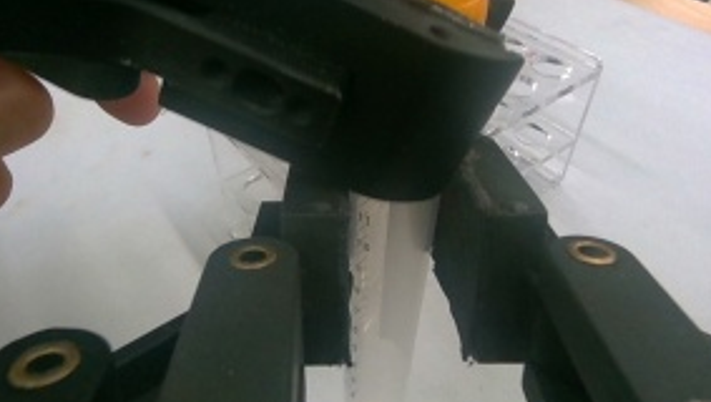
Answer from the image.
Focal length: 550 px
The scene depth at point (x=59, y=126) is 0.324 meters.
The scene depth at point (x=531, y=358) is 0.081 meters.
The scene depth at point (x=368, y=124) is 0.079 meters.
The scene depth at point (x=239, y=179) is 0.233 meters.
